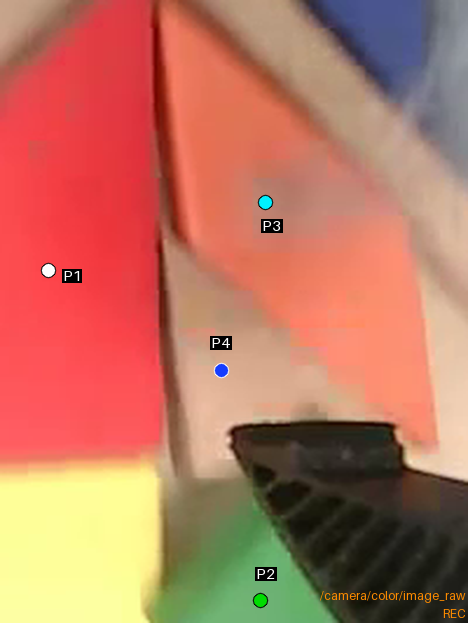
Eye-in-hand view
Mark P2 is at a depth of 138 mm.
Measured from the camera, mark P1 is 139 mm away.
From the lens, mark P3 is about 151 mm away.
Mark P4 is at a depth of 148 mm.
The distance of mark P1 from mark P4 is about 28 mm.
